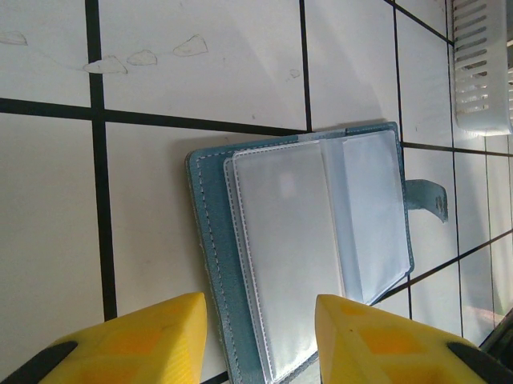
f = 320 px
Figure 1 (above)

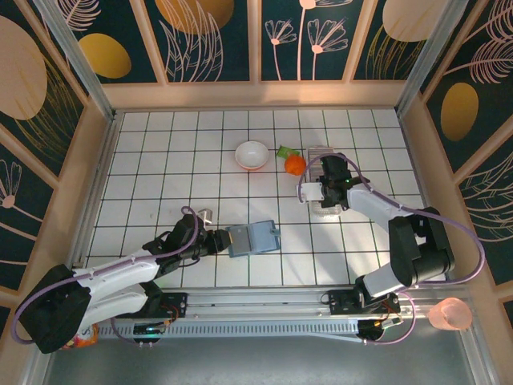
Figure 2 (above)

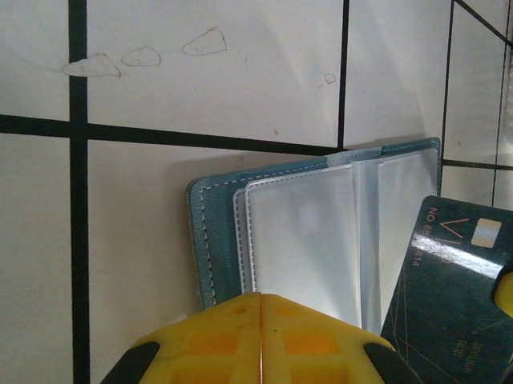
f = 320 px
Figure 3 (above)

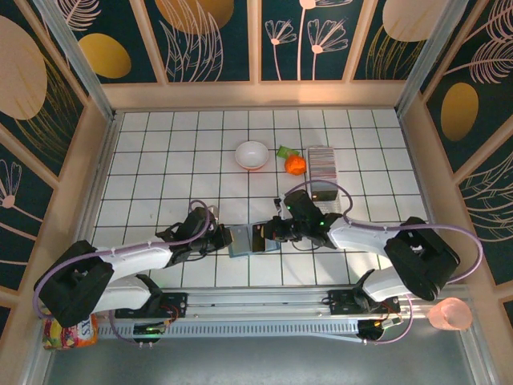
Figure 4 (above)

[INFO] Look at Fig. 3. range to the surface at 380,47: 148 mm
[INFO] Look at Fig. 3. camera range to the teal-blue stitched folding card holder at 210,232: 94 mm
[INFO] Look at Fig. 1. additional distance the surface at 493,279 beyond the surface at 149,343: 287 mm
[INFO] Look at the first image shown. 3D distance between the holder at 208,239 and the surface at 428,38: 259 mm
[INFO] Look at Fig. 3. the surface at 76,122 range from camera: 76 mm
